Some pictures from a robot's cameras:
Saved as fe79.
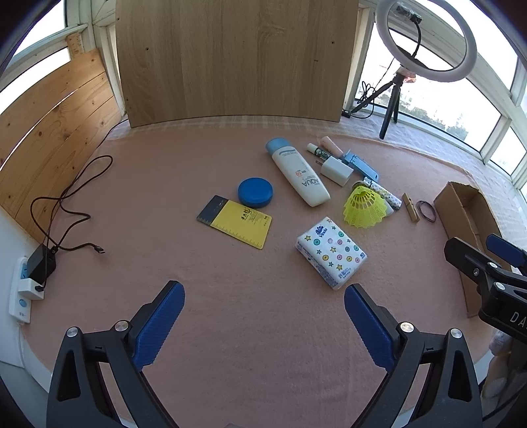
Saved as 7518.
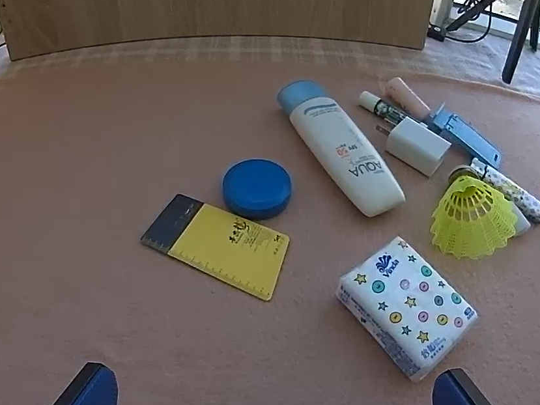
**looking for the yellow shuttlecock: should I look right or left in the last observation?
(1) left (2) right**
2

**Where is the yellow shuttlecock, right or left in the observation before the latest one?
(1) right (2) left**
1

